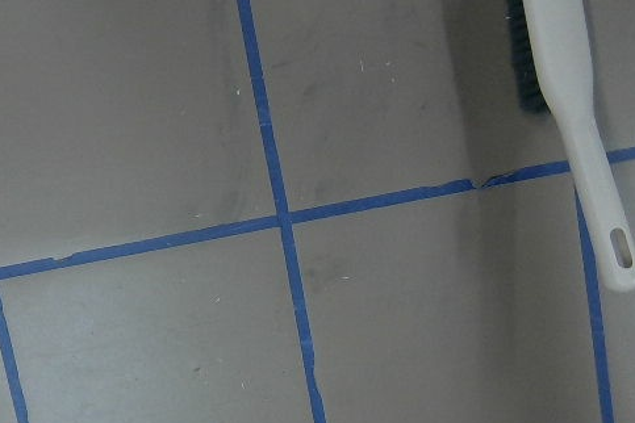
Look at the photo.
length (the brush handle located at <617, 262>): 12.1 cm
